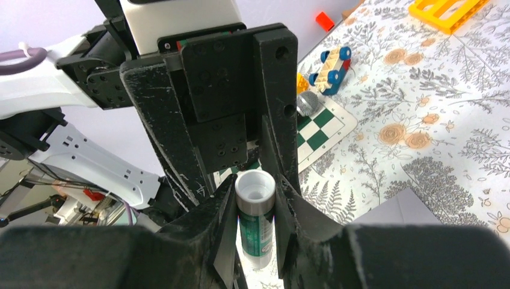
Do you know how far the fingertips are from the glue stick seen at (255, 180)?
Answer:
2.1 cm
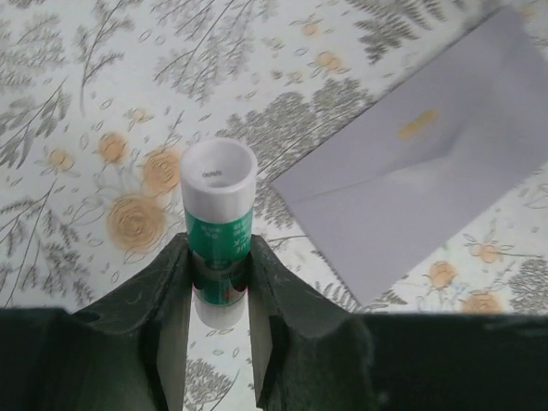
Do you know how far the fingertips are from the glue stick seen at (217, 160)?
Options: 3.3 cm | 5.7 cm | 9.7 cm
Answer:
5.7 cm
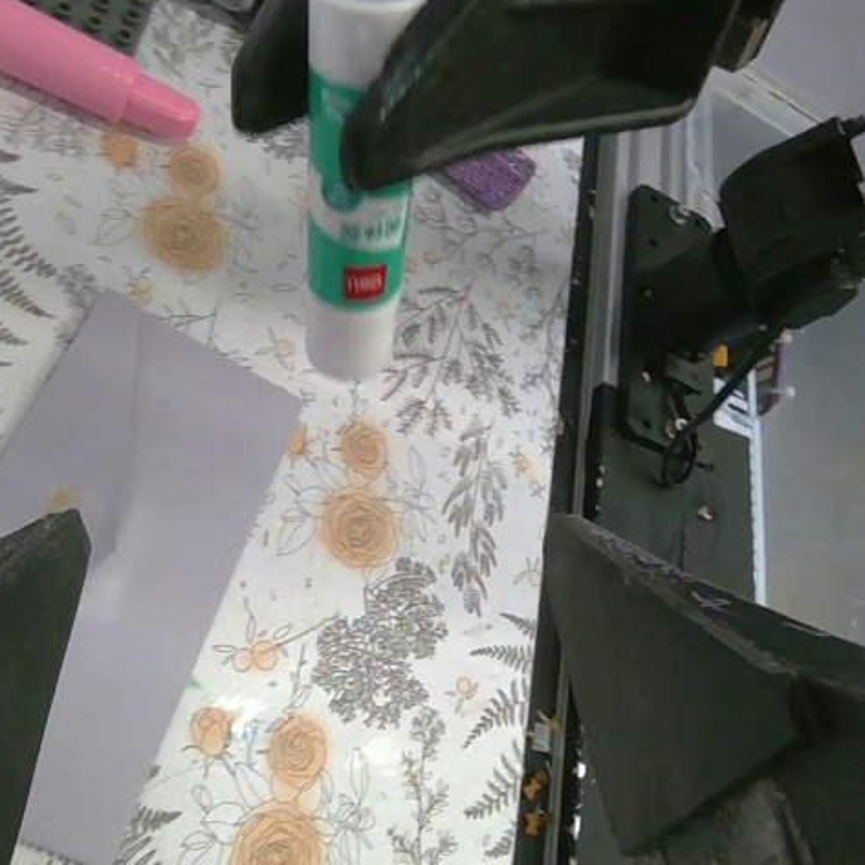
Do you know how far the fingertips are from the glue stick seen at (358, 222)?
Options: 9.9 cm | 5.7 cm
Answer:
5.7 cm
